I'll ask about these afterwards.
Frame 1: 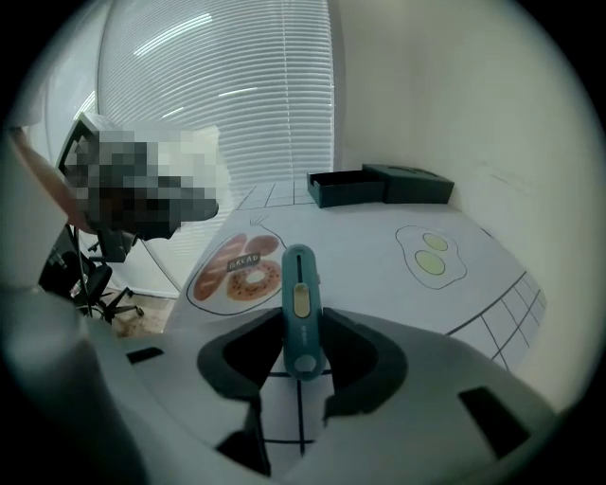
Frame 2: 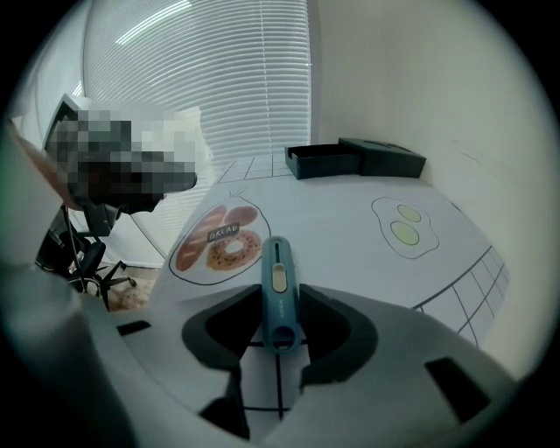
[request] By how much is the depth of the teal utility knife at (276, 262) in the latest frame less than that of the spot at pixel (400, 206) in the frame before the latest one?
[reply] 17.1 cm
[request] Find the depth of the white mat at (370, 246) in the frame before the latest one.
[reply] 18.9 cm
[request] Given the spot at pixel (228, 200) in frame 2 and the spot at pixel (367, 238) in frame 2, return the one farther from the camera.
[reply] The spot at pixel (228, 200) in frame 2
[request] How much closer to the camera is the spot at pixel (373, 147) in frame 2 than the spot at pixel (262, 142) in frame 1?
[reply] 18.4 cm
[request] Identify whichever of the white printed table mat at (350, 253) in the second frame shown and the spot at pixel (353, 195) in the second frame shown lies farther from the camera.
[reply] The spot at pixel (353, 195) in the second frame shown
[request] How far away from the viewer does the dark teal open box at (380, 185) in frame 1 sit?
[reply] 27.9 cm
